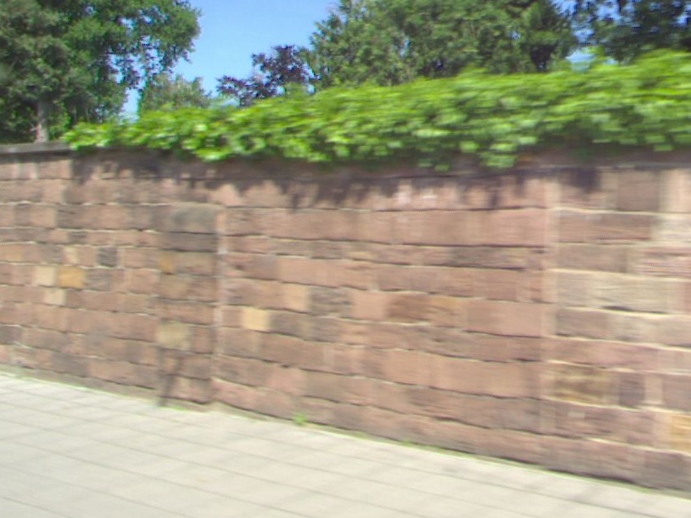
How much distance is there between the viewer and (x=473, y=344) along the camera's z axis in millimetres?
5229

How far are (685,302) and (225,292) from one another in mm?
3588

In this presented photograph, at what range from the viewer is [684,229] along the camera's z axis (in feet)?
14.1

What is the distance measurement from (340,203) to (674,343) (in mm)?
2497

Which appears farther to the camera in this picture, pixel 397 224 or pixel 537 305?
pixel 397 224

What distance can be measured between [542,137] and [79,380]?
4839mm

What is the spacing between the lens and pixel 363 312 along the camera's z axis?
587cm

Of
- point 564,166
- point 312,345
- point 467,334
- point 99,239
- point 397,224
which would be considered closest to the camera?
point 564,166

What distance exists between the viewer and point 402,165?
561 centimetres

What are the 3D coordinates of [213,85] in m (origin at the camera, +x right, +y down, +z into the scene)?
(-8.90, -11.75, 65.19)

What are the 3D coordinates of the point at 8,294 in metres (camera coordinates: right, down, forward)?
(-2.91, 0.29, 8.86)

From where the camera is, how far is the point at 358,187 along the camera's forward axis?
5.87m

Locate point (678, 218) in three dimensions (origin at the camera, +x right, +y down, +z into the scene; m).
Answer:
(1.69, -0.19, 4.31)

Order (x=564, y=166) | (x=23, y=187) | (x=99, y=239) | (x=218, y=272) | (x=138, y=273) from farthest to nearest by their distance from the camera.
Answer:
(x=23, y=187)
(x=99, y=239)
(x=138, y=273)
(x=218, y=272)
(x=564, y=166)

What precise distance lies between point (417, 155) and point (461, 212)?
0.43 meters

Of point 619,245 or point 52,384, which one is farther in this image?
point 52,384

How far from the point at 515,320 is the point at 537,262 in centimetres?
35

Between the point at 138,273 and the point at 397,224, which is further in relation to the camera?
the point at 138,273

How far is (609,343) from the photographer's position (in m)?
4.59

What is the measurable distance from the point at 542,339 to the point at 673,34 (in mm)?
7760

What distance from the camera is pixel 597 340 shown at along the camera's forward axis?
464 cm

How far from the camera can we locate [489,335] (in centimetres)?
512

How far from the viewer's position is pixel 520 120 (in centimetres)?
492
